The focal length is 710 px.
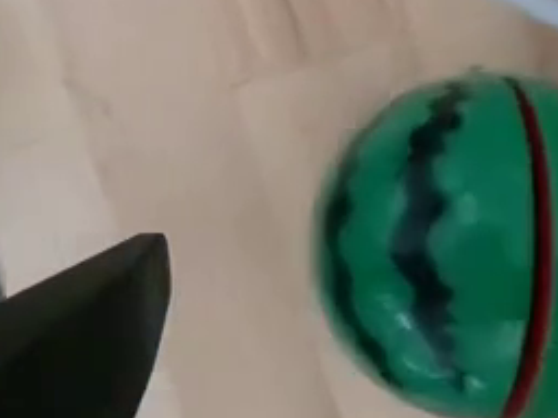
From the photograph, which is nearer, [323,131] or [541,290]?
[541,290]

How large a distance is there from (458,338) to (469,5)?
0.253 feet

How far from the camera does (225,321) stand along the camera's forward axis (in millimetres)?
189

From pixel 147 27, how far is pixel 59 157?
0.150 ft

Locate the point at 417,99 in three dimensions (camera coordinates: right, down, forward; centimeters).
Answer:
(2.3, -1.8, 11.6)

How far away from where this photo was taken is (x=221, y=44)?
6.72 inches

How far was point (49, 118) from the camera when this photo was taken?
0.197m

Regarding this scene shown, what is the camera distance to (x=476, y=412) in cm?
11.1

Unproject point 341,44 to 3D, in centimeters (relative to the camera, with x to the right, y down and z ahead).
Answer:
(1.4, -3.8, 15.8)

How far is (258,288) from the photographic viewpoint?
0.183 metres

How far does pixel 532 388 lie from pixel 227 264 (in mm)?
97

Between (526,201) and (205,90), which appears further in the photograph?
(205,90)

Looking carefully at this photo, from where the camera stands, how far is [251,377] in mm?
190

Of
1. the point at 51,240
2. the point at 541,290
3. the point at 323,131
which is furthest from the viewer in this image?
the point at 51,240

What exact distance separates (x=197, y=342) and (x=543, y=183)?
0.394ft

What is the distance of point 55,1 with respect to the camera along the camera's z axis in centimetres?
18.7

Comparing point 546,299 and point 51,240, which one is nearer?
point 546,299

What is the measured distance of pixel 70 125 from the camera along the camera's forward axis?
7.65 inches

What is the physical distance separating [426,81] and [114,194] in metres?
0.089

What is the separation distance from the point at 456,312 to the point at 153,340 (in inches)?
1.71

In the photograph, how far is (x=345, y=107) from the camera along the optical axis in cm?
16.2

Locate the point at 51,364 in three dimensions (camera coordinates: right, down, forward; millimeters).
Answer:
(-23, 16, 79)

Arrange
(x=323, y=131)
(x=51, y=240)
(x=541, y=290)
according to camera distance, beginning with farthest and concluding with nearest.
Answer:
(x=51, y=240), (x=323, y=131), (x=541, y=290)
